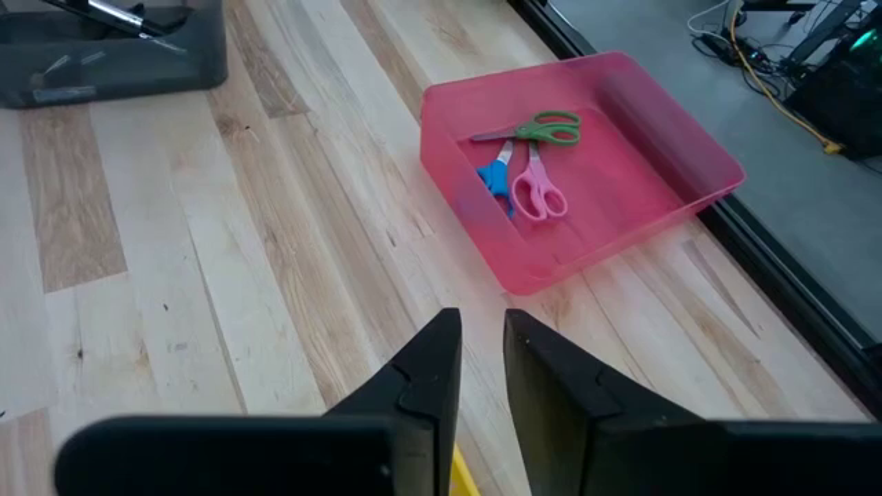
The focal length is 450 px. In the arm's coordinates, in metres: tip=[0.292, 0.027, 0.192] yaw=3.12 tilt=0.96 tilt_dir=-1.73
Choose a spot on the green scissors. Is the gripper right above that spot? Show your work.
Green scissors: at (531, 131)
Spot straight below the gripper: (391, 462)
Gap right in the picture ≈ 0.119 m
Gap up in the picture ≈ 0.309 m
Picture right, in the arm's axes = (cos(yaw), sin(yaw)) = (cos(3.12), sin(3.12)) = (-1.000, 0.022)
Picture up, in the arm's axes = (-sin(yaw), cos(yaw)) = (-0.022, -1.000)
Move = gap right * picture right + gap up * picture up = 0.119 * (-1.000, 0.022) + 0.309 * (-0.022, -1.000) = (-0.126, -0.306) m
Target = tip + move = (0.292, 0.027) + (-0.126, -0.306) = (0.166, -0.279) m
Distance to move = sqrt((-0.126)^2 + (-0.306)^2) = 0.331 m
Lined up (within 0.02 m)? 0.331 >= 0.02, so no
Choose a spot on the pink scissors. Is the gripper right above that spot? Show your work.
Pink scissors: at (536, 194)
Spot straight below the gripper: (391, 462)
Gap right in the picture ≈ 0.116 m
Gap up in the picture ≈ 0.226 m
Picture right, in the arm's axes = (cos(yaw), sin(yaw)) = (cos(3.12), sin(3.12)) = (-1.000, 0.022)
Picture up, in the arm's axes = (-sin(yaw), cos(yaw)) = (-0.022, -1.000)
Move = gap right * picture right + gap up * picture up = 0.116 * (-1.000, 0.022) + 0.226 * (-0.022, -1.000) = (-0.121, -0.223) m
Target = tip + move = (0.292, 0.027) + (-0.121, -0.223) = (0.171, -0.196) m
Distance to move = sqrt((-0.121)^2 + (-0.223)^2) = 0.254 m
Lined up (within 0.02 m)? 0.254 >= 0.02, so no
